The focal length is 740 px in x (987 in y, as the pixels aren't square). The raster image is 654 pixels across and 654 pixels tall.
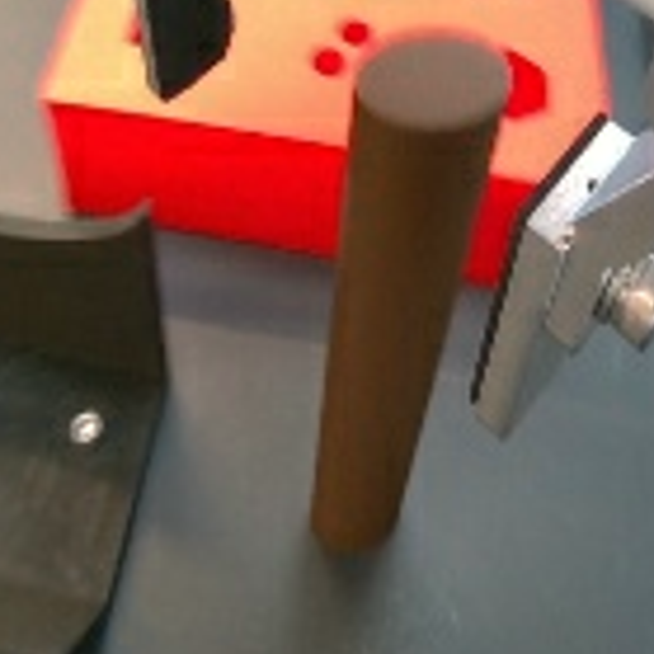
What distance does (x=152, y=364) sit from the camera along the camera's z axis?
0.280 meters

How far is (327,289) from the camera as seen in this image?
1.051ft

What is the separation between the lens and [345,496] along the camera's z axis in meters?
0.239

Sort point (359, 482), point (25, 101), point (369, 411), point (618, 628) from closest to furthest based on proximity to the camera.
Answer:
1. point (369, 411)
2. point (359, 482)
3. point (618, 628)
4. point (25, 101)

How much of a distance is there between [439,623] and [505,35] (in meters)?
0.193

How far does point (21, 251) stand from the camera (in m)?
0.249

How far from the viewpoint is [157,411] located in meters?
0.281

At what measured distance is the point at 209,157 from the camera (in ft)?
0.983

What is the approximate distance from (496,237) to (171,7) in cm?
18.6

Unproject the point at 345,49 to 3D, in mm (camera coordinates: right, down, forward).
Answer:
(8, -89, 315)

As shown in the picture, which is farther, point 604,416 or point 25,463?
point 604,416

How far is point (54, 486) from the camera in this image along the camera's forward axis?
10.22 inches

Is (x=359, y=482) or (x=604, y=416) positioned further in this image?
(x=604, y=416)

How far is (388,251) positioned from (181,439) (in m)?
0.140

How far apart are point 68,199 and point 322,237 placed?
0.374ft

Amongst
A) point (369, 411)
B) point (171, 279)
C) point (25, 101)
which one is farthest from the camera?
point (25, 101)

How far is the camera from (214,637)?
0.811ft

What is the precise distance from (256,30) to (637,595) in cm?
22.7

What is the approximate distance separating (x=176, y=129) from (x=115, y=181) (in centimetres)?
3.9

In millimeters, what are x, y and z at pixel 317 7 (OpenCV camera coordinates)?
(-4, -107, 328)

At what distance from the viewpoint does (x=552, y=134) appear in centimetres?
30.1

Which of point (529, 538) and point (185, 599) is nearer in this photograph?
point (185, 599)

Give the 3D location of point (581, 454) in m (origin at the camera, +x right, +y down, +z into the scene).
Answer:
(0.100, 0.038, 0.293)
